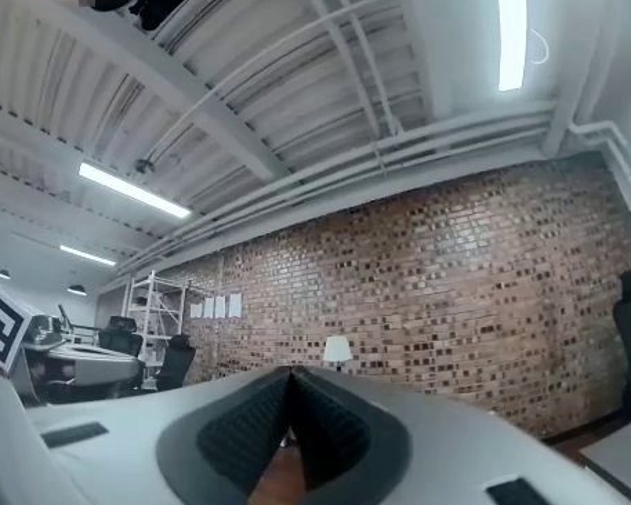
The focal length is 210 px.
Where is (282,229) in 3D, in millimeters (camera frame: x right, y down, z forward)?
(-375, -262, 2328)

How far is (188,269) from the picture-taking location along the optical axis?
9.772ft

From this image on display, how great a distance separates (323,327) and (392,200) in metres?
1.306

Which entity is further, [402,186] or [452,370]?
[402,186]

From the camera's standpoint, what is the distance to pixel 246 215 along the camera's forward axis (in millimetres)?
2344

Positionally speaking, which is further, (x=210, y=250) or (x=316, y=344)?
(x=210, y=250)

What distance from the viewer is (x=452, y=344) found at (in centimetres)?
129.4

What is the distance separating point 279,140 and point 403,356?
214.5cm

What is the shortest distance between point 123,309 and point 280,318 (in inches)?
182.00

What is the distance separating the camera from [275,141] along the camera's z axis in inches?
72.15

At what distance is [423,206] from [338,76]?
1246 mm

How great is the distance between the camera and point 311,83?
1.341 m

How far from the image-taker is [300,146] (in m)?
1.930

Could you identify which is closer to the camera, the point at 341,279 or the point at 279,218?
the point at 341,279

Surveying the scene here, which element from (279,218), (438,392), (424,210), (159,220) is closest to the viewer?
(438,392)

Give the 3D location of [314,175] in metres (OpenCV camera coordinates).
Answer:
(-0.007, -0.857, 2.248)

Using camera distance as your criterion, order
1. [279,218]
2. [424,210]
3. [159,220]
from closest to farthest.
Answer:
[424,210], [279,218], [159,220]

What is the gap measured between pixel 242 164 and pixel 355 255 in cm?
150.9

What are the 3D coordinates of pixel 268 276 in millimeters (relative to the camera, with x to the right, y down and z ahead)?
(-510, 264, 2206)

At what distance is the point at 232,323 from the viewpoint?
2218mm

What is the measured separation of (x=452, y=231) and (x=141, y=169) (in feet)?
8.257

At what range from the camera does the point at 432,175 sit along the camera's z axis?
1.732 meters

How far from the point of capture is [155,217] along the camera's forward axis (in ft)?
8.903
